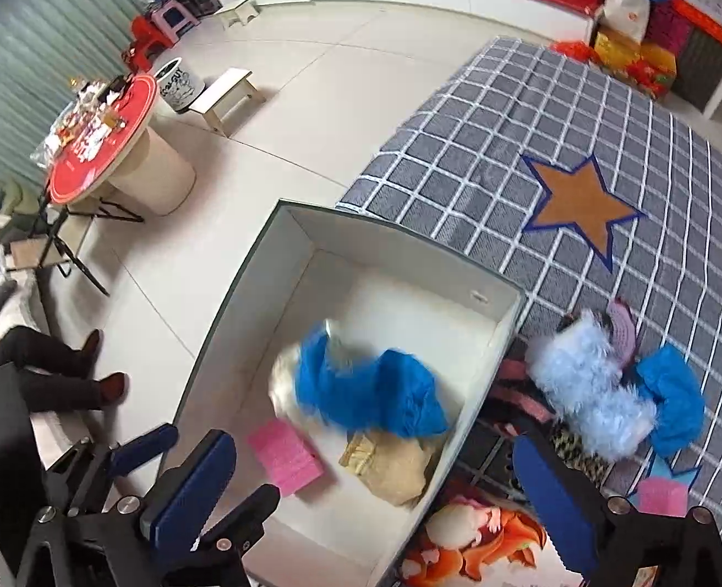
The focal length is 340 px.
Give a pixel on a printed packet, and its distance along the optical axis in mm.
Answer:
[480,559], 183 mm

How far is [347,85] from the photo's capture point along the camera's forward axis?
1.28 m

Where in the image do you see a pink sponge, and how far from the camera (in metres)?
(285,454), 0.285 metres

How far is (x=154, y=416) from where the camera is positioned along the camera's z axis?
3.362 feet

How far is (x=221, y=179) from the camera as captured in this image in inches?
49.99

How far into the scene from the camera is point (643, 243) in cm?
28.3

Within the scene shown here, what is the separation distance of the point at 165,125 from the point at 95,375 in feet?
4.66

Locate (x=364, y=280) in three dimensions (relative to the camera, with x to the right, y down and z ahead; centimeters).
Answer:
(0.4, -1.4, 34.0)

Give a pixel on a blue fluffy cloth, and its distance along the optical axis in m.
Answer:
(370, 389), 0.261 m

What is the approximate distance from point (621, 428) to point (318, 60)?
1.82 m

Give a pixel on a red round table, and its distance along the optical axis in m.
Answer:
[120, 140], 0.896 m

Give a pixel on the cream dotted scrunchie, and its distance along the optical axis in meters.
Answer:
(282, 378), 0.275 meters

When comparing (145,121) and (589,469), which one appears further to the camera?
(145,121)

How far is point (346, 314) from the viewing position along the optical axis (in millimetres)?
335

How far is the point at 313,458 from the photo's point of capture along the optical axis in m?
0.28

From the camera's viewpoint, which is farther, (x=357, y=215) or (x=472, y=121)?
(x=472, y=121)

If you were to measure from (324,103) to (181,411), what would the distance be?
4.491ft

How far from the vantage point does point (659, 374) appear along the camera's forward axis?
0.629 feet

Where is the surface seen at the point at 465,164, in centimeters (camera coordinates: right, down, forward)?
(11.7, -14.9, 35.6)

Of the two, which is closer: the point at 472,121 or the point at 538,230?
the point at 538,230

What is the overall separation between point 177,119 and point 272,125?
78.2 cm

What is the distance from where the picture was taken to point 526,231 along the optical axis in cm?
32.2

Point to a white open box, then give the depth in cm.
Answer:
[403, 234], 24.8 cm
